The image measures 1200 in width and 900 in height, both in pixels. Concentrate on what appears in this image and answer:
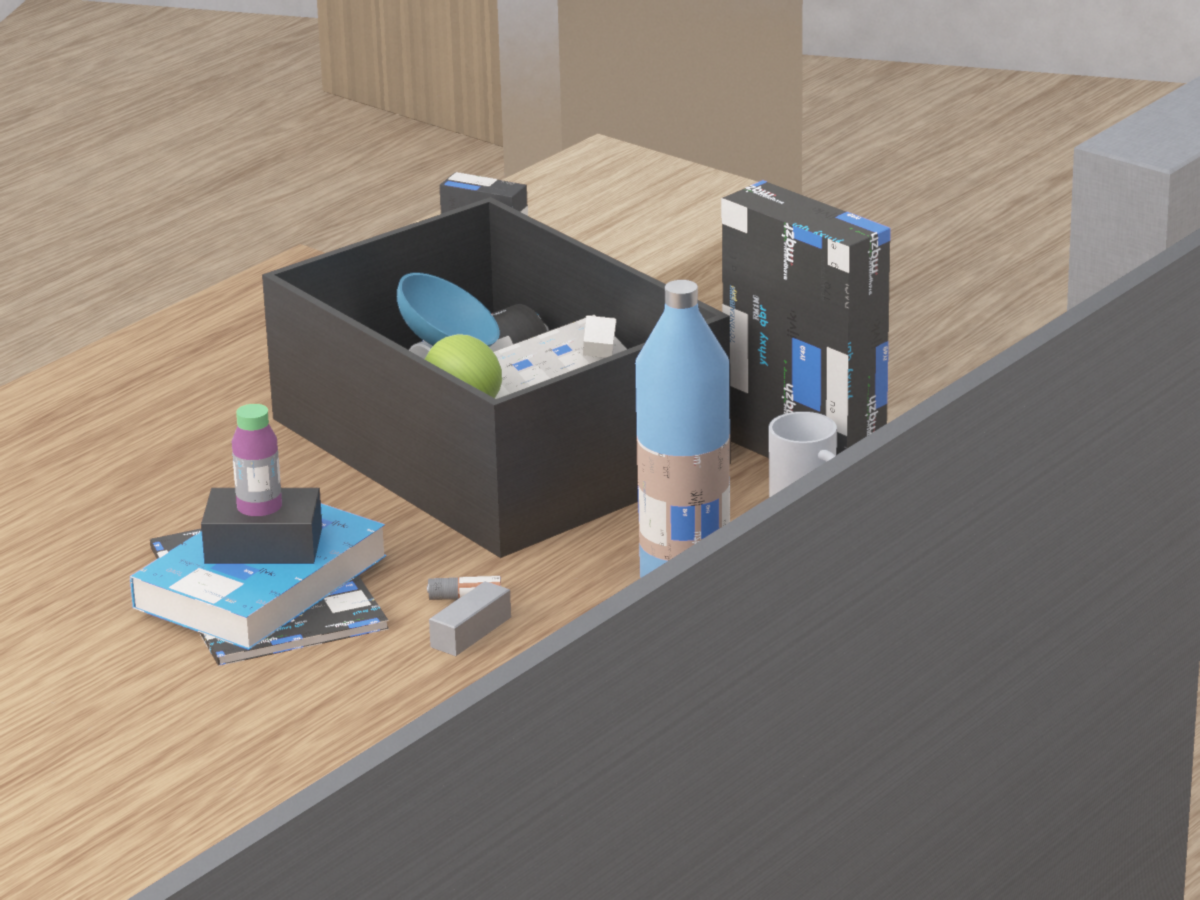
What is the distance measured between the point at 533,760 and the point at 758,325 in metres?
1.02

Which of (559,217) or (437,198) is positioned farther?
(437,198)

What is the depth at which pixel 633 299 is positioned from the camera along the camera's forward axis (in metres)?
3.64

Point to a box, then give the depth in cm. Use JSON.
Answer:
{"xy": [804, 314], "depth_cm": 350.1}

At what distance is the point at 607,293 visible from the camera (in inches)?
144.65

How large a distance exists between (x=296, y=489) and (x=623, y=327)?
457 millimetres

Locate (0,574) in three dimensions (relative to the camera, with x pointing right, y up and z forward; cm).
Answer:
(-59.1, -12.3, 344.1)

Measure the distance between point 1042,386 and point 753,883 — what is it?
514 mm

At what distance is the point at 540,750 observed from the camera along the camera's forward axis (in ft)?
8.64

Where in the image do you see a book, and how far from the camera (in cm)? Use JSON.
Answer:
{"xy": [255, 589], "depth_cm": 331.1}

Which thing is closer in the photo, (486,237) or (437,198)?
(486,237)

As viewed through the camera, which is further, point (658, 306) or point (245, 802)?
point (658, 306)

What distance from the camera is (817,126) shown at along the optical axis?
676.0 centimetres

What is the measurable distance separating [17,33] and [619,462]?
409.7cm

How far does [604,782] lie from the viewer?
2.71 metres

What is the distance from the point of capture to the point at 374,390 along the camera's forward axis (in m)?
3.54

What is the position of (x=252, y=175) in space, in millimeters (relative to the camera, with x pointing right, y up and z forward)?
(-658, 520, 6612)

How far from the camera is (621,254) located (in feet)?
16.37

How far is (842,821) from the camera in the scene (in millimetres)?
3020
